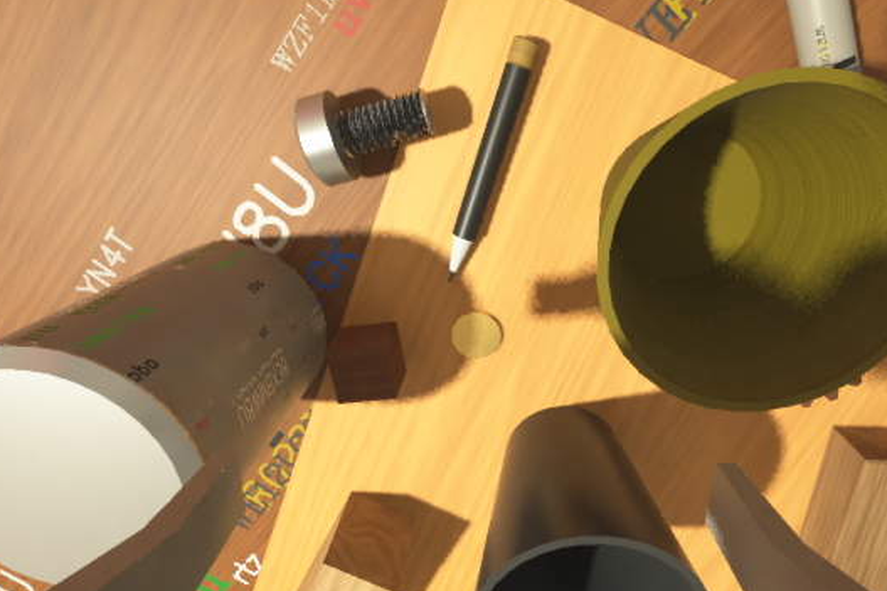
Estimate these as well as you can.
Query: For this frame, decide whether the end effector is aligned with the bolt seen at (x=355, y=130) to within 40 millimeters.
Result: No
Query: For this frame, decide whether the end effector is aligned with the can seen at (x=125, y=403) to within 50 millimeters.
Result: No
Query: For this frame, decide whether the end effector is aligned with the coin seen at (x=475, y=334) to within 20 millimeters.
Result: Yes
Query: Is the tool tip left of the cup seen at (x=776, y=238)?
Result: Yes
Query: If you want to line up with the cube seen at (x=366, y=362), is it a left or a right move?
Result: left
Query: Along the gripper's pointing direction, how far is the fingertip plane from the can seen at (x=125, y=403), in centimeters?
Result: It's 1.0 centimeters.
